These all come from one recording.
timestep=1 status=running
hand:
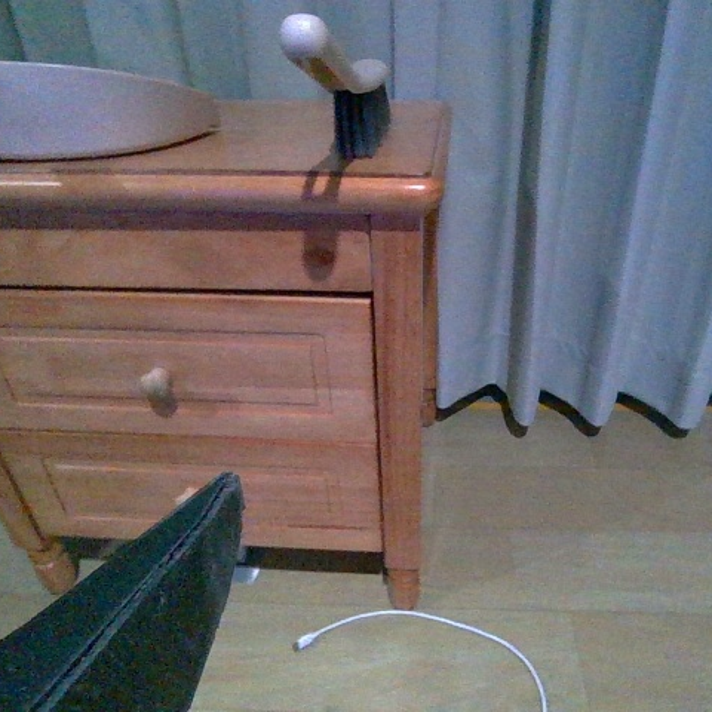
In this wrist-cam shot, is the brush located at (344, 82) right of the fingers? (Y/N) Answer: N
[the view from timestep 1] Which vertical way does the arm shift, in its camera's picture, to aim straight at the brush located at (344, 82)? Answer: Go up.
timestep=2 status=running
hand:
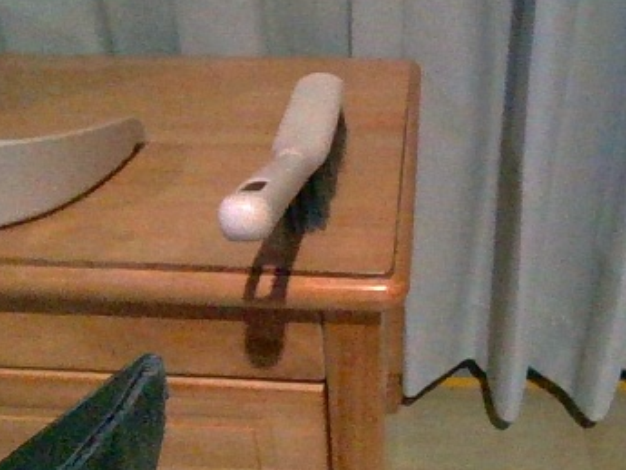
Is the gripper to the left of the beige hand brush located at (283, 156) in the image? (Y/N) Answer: N
